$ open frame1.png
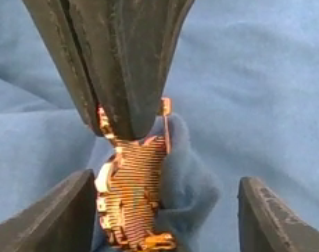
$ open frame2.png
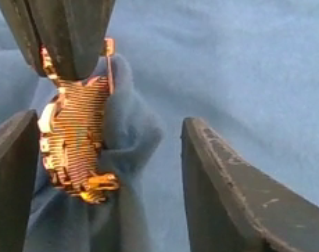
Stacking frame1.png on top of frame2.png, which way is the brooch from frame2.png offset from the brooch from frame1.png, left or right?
left
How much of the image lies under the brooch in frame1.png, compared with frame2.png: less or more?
less
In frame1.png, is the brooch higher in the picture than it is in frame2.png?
no
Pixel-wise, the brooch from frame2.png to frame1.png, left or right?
right
